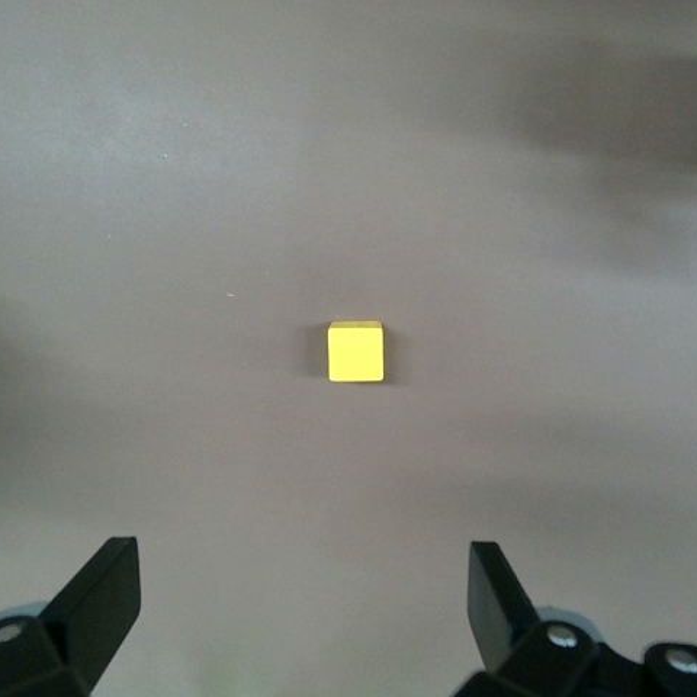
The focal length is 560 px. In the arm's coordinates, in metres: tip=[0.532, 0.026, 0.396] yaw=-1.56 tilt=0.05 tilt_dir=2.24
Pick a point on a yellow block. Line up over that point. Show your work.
Yellow block: pixel (353, 341)
Going straight down, the gripper lands at: (346, 358)
Offset right in the picture ≈ 0.007 m
Offset up in the picture ≈ 0.016 m
Picture right, in the arm's axes = (cos(yaw), sin(yaw)) = (cos(-1.56), sin(-1.56)) = (0.011, -1.000)
Picture up, in the arm's axes = (-sin(yaw), cos(yaw)) = (1.000, 0.011)
Move = offset right · picture right + offset up · picture up = 0.007 · (0.011, -1.000) + 0.016 · (1.000, 0.011) = (0.016, -0.007) m
Goal = tip + move = (0.532, 0.026) + (0.016, -0.007) = (0.548, 0.019) m
Distance to move = √(0.016² + (-0.007)²) = 0.017 m
Already lined up (within 0.02 m)? 0.017 < 0.02, so yes
